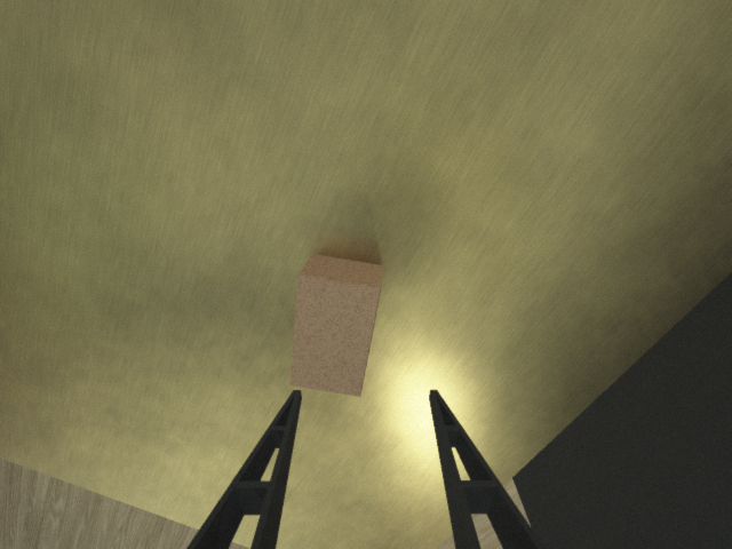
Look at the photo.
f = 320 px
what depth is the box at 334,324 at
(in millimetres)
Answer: 188 mm
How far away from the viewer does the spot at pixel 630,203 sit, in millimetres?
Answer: 189 mm
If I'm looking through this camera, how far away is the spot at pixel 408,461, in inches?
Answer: 11.0 in
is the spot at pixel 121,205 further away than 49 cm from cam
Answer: no
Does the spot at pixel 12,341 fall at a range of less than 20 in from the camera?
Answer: yes
